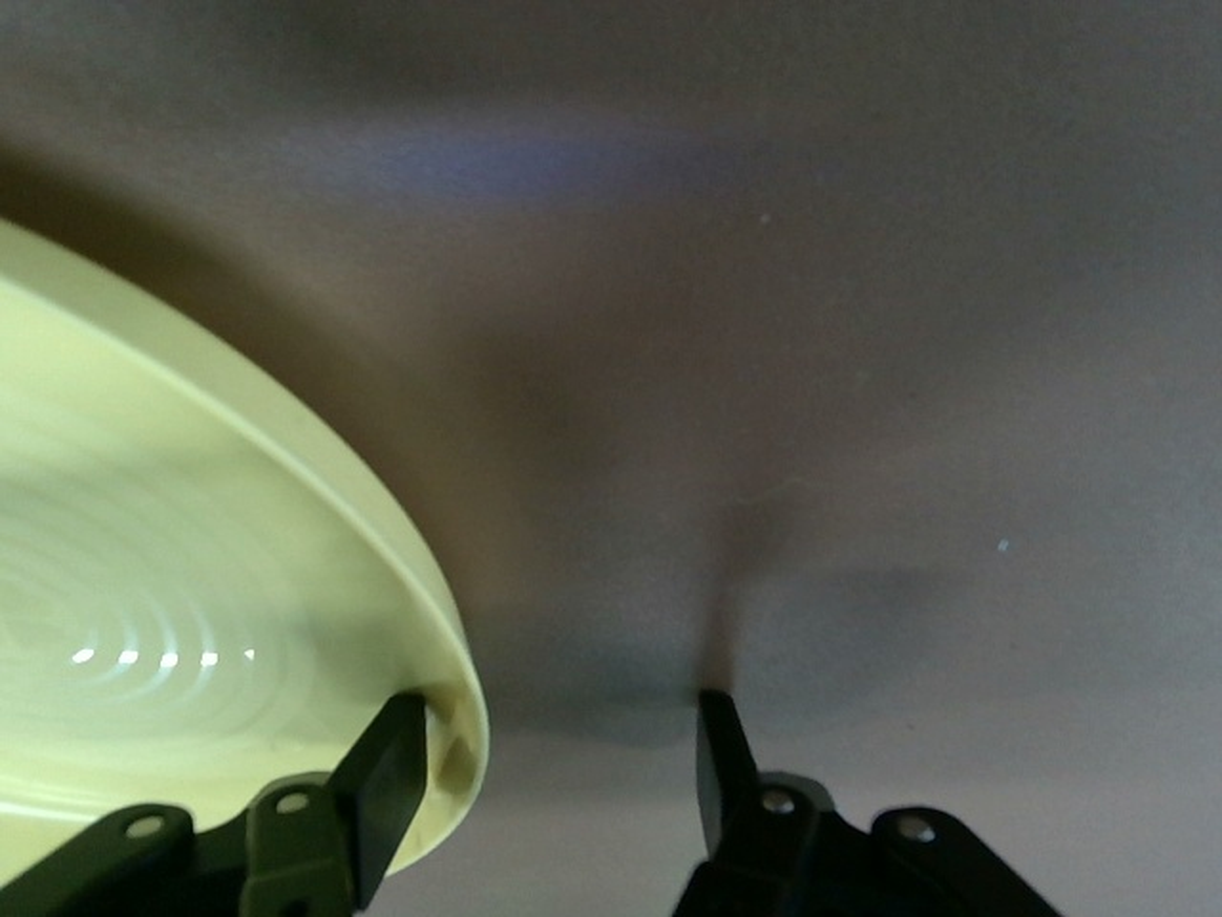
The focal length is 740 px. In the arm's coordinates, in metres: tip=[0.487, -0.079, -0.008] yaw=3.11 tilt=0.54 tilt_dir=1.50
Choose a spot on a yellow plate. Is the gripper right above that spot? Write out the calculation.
Yellow plate: at (172, 631)
Going straight down, the gripper lands at: (567, 730)
Gap right in the picture ≈ -0.070 m
Gap up in the picture ≈ 0.042 m
Picture right, in the arm's axes = (cos(yaw), sin(yaw)) = (cos(3.11), sin(3.11)) = (-1.000, 0.032)
Picture up, in the arm's axes = (-sin(yaw), cos(yaw)) = (-0.032, -1.000)
Move = gap right × picture right + gap up × picture up = -0.070 × (-1.000, 0.032) + 0.042 × (-0.032, -1.000) = (0.069, -0.044) m
Goal = tip + move = (0.487, -0.079) + (0.069, -0.044) = (0.556, -0.123) m
Distance to move = √(0.069² + (-0.044)²) = 0.082 m
Lined up (within 0.02 m)? 0.082 ≥ 0.02, so no
